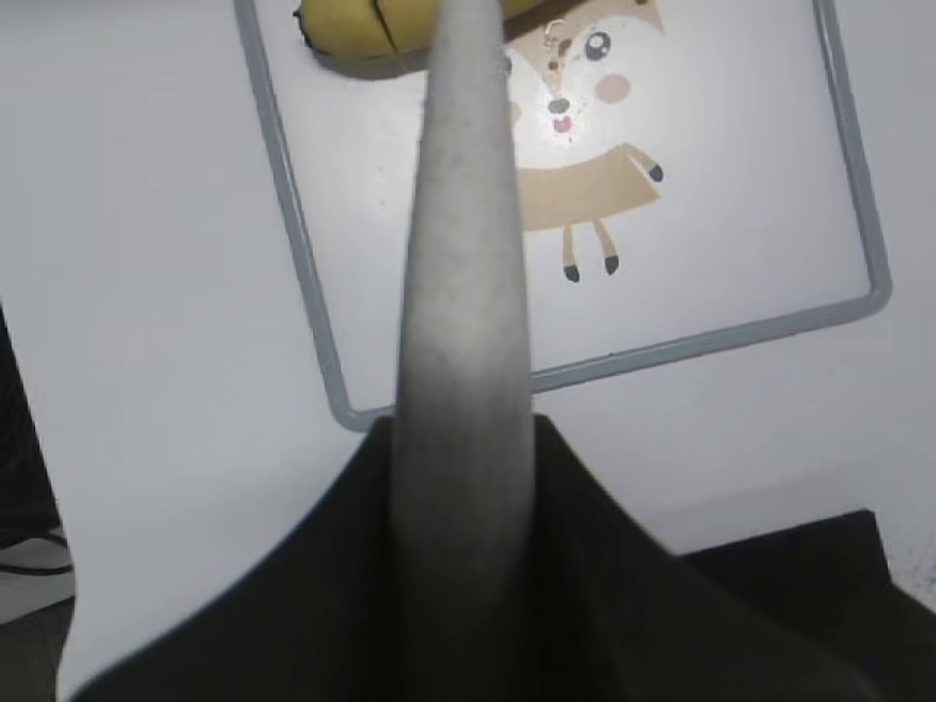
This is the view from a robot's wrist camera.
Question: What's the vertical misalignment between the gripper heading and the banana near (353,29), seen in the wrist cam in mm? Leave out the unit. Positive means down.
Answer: -62

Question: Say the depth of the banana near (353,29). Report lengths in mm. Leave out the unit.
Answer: 253

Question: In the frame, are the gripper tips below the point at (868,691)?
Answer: no

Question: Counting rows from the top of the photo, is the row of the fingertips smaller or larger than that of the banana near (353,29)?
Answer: larger

